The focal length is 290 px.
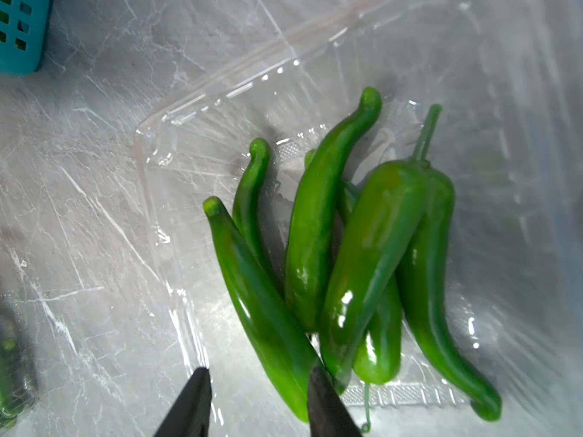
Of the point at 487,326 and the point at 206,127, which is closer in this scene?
the point at 487,326

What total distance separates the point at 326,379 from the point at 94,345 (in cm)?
20.4

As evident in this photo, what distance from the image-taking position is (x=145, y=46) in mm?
173

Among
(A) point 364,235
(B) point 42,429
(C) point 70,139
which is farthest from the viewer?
(B) point 42,429

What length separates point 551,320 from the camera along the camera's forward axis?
0.443ft

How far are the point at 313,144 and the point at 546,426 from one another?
15.5cm

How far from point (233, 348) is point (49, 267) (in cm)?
16.7

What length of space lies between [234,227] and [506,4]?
0.469 feet

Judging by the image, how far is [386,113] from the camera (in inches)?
5.64

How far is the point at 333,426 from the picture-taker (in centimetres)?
7.0

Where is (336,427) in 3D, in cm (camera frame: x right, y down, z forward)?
(1.0, 4.6, 7.0)

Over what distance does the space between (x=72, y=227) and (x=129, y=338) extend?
0.089 metres

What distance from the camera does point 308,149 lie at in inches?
6.05

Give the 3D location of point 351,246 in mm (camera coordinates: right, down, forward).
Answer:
(23, 10, 119)

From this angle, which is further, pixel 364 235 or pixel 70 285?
pixel 70 285

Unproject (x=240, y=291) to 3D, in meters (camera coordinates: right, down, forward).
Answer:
(-0.023, 0.030, 0.128)

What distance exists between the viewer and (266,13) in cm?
15.3

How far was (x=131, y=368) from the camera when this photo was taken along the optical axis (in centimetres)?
19.6

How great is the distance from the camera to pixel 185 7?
0.164m

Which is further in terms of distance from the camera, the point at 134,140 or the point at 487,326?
the point at 134,140

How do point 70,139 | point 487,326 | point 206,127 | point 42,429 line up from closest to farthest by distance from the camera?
point 487,326, point 206,127, point 70,139, point 42,429

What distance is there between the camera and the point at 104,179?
0.622ft

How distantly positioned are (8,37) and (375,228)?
9.78 inches
